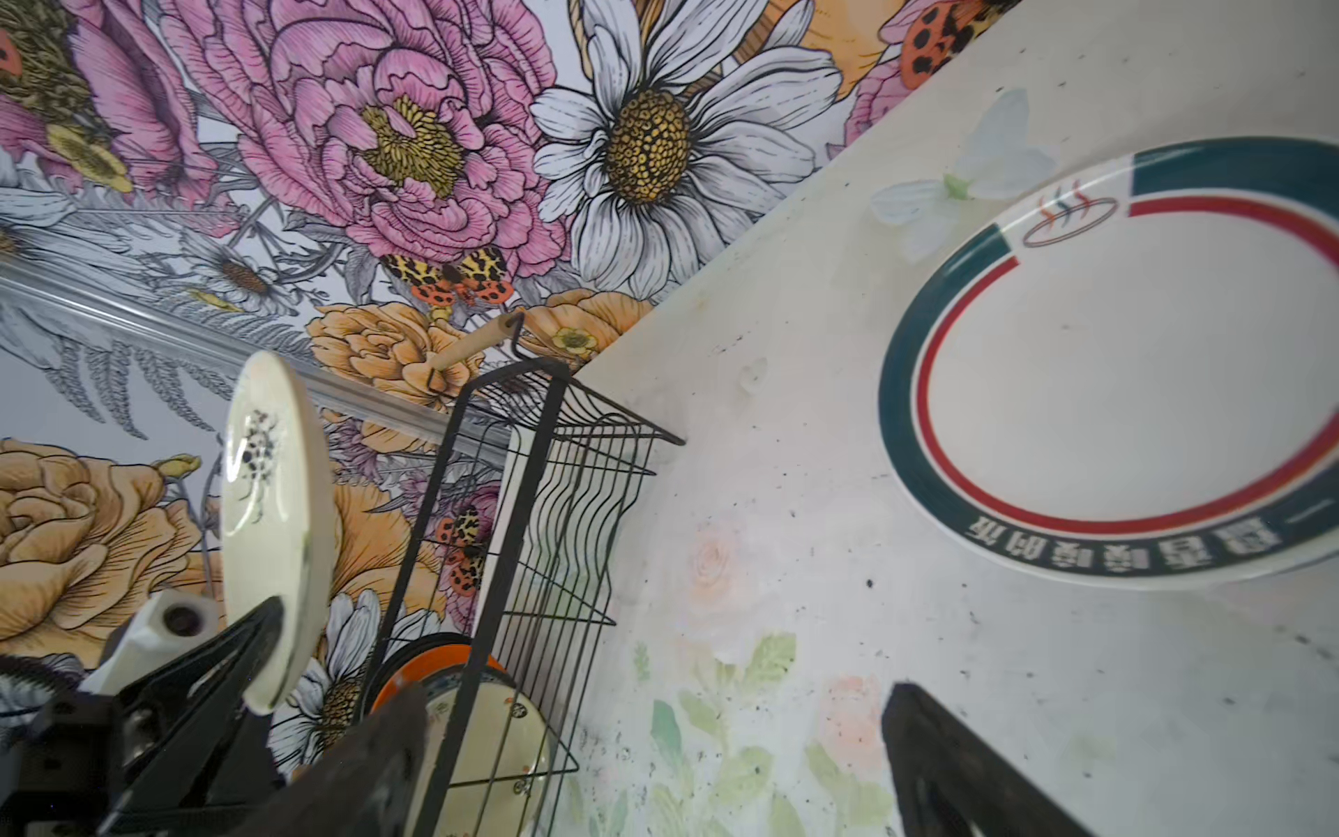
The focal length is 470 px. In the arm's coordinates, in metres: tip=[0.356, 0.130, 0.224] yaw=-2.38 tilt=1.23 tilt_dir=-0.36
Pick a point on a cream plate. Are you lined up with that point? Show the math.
Cream plate: pixel (276, 515)
Spot straight below the gripper: (1018, 729)
Gap right in the picture ≈ -0.201 m
Gap up in the picture ≈ 0.086 m
Picture right, in the arm's axes = (cos(yaw), sin(yaw)) = (cos(-2.38), sin(-2.38)) = (-0.724, -0.690)
Picture up, in the arm's axes = (-sin(yaw), cos(yaw)) = (0.690, -0.724)
Move = gap right × picture right + gap up × picture up = -0.201 × (-0.724, -0.690) + 0.086 × (0.690, -0.724) = (0.205, 0.076) m
New position = tip + move = (0.356, 0.130) + (0.205, 0.076) = (0.561, 0.206) m
Distance to move = √(0.205² + 0.076²) = 0.219 m
Lined up (within 0.02 m)? 0.219 ≥ 0.02, so no
